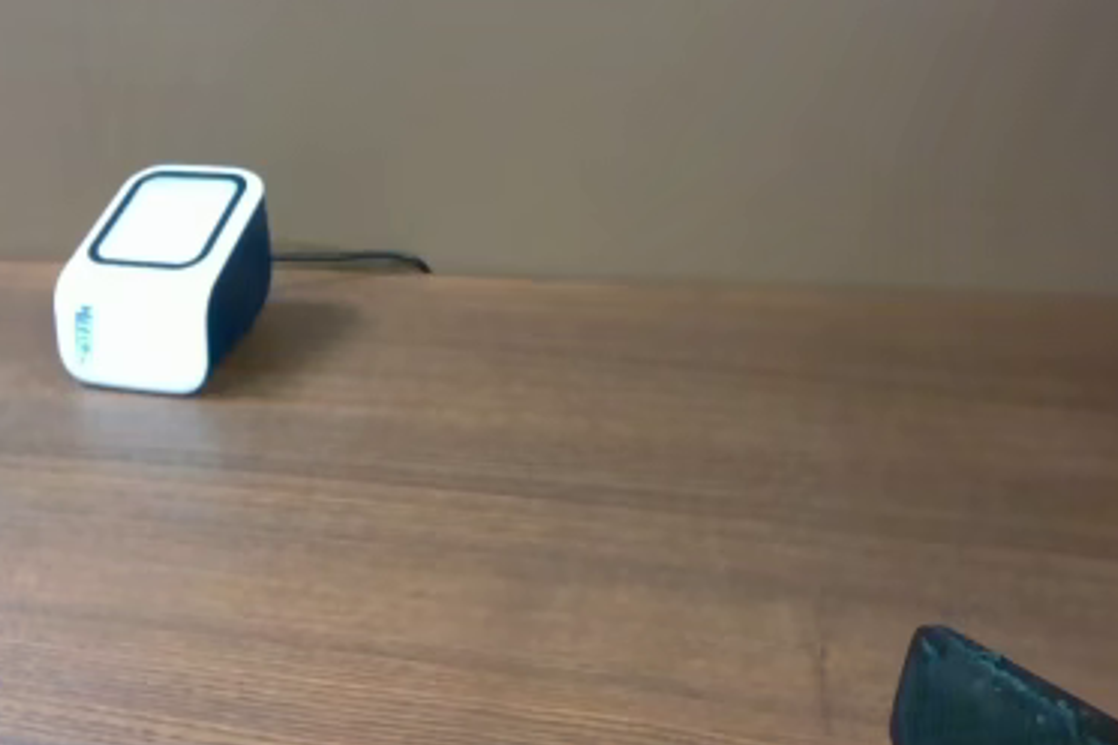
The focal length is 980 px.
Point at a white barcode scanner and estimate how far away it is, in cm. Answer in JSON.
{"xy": [166, 274], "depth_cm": 50.1}
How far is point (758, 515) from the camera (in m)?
0.402
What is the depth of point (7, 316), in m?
0.611
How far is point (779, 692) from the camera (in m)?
0.319
